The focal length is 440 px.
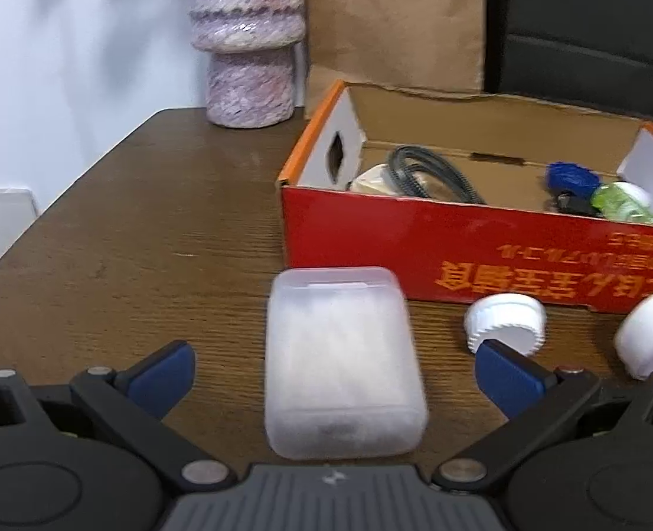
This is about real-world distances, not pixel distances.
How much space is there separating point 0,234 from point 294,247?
2.883 feet

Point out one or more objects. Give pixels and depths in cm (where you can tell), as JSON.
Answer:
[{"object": "ribbed white cap", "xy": [504, 325], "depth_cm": 19.5}, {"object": "clear plastic case", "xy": [342, 361]}]

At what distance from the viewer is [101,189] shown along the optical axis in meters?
0.374

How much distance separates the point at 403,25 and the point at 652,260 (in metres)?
0.359

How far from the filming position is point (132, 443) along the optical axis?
67 mm

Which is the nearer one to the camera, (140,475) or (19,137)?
(140,475)

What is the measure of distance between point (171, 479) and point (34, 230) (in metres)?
0.355

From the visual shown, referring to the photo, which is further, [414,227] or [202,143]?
[202,143]

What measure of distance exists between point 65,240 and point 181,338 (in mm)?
161

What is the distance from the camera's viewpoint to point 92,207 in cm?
34.9

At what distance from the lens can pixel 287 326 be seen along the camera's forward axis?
7.38 inches

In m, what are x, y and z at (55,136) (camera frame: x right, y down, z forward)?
(-0.471, -0.214, 0.633)

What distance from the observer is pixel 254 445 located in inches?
7.21

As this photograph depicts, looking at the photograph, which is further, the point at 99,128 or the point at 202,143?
the point at 99,128

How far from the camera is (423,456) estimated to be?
0.177 meters

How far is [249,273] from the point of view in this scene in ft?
0.912

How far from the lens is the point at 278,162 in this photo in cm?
40.7

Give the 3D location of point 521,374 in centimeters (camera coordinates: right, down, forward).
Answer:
(5.1, 3.0, 10.6)
